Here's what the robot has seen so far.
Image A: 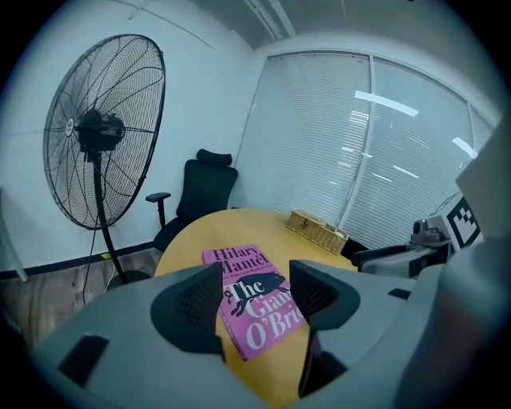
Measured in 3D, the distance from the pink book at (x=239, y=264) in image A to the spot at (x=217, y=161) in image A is 104.0 centimeters.
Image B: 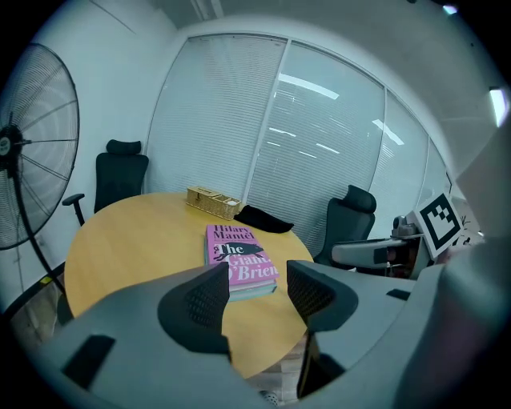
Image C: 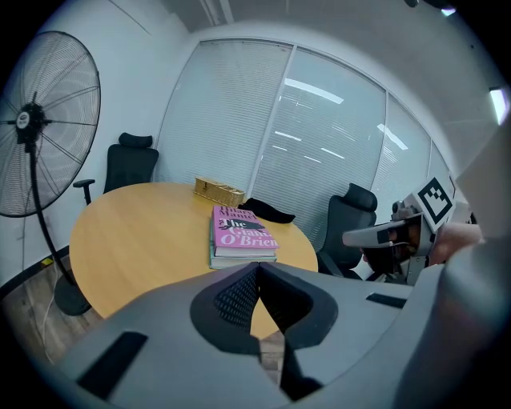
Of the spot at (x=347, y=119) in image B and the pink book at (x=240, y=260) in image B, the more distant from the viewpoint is the spot at (x=347, y=119) in image B.
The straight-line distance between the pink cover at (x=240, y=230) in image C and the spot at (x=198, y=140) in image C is 97.0 centimeters.
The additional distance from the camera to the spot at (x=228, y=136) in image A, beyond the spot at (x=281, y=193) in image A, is 18.5 centimeters.
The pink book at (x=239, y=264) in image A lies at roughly 25.9 centimeters from the camera.
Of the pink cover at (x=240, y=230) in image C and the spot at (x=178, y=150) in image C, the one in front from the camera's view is the pink cover at (x=240, y=230) in image C.
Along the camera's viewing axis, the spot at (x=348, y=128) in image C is 78.3 centimeters out.
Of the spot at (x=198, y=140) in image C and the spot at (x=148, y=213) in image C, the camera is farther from the spot at (x=198, y=140) in image C.
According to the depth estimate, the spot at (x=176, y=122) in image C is 88.1 centimeters from the camera.
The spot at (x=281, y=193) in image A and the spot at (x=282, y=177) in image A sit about 13.6 centimeters from each other.
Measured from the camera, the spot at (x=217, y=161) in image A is 108.1 centimeters away.
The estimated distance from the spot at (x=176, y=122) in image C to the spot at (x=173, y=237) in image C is 115.9 centimeters.
